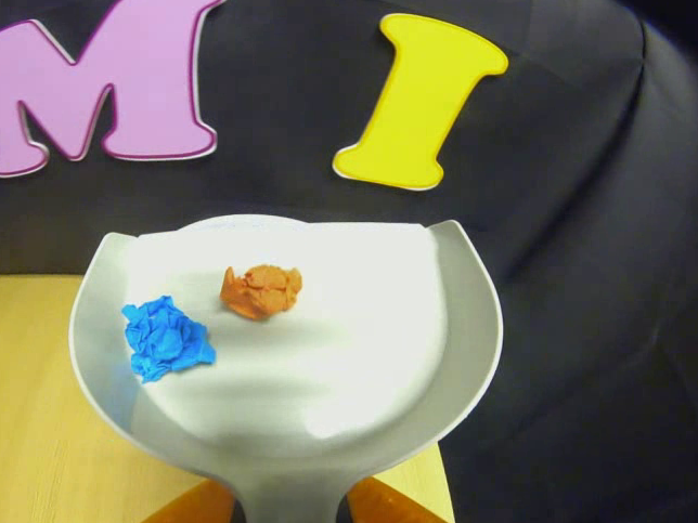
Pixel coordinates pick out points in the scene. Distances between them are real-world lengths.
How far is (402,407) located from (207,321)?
108 mm

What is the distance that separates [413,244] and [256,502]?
0.162 metres

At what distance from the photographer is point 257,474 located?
103mm

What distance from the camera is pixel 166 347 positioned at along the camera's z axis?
147 millimetres

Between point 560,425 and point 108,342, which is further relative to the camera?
point 560,425

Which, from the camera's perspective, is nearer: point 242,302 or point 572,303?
point 242,302

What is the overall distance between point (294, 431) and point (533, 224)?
54.0 cm

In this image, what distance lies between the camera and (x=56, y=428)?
214 millimetres

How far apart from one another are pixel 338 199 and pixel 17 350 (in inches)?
18.29

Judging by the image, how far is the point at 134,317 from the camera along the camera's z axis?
0.156 meters

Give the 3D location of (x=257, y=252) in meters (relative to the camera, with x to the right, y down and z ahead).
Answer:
(-0.049, -0.006, 0.184)

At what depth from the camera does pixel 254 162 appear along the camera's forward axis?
350mm

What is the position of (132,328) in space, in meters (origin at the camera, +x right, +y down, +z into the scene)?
(-0.112, 0.037, 0.152)

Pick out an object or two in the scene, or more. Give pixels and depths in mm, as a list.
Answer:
- desk [7, 439]: 175 mm
- pale grey plastic dustpan [308, 352]: 160 mm

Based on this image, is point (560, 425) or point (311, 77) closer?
point (311, 77)

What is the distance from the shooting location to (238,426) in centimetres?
13.1

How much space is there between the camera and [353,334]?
0.548 feet

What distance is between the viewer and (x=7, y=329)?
28.7cm
